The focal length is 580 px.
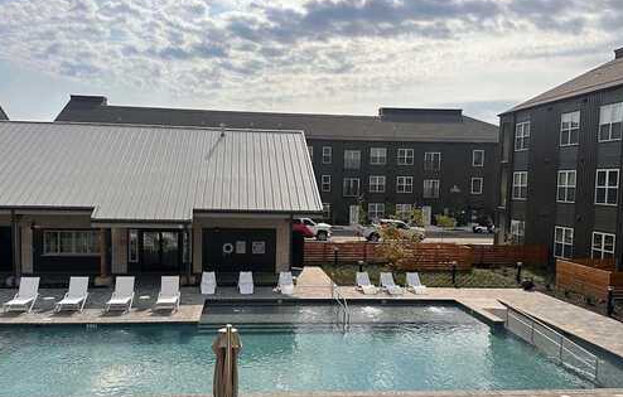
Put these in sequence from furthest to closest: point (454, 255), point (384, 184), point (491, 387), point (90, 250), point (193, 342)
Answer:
point (384, 184), point (454, 255), point (90, 250), point (193, 342), point (491, 387)

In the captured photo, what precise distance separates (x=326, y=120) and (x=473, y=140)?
48.2ft

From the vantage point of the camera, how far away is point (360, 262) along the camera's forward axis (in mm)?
28287

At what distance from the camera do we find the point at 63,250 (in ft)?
79.0

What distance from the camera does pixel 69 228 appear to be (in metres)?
23.8

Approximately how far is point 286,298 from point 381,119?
139 feet

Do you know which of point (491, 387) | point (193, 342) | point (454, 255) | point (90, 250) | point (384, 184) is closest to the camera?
point (491, 387)

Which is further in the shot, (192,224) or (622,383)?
(192,224)

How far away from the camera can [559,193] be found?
98.9ft

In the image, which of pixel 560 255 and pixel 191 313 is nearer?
pixel 191 313

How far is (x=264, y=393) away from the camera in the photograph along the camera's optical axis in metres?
11.5

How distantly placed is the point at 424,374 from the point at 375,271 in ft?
44.3

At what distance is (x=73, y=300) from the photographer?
18.4 m

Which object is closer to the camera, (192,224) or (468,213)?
(192,224)

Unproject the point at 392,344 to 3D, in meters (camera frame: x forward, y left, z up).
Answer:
(16.54, -2.35, -4.23)

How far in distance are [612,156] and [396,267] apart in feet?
35.7

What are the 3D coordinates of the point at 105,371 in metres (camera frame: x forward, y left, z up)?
(13.59, 4.96, -4.15)

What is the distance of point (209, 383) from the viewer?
1300 centimetres

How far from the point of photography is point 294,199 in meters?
24.0

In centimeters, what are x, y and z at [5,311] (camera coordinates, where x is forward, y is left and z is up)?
(1786, 966, -358)

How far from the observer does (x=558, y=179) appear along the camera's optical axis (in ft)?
99.5

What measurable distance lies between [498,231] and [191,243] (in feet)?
67.9

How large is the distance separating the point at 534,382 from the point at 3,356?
13.3 m
